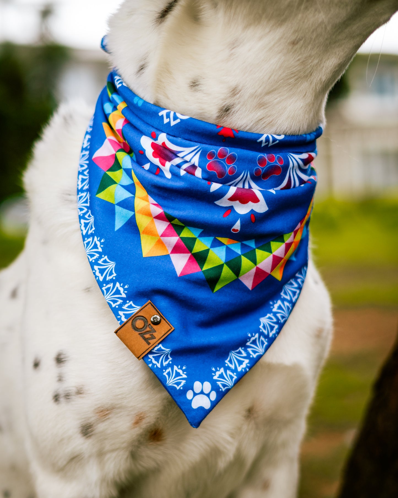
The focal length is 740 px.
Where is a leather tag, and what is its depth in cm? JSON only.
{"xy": [144, 330], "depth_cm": 57.9}
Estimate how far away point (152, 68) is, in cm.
59.1
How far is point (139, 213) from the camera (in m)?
0.603
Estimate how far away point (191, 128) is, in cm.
58.5
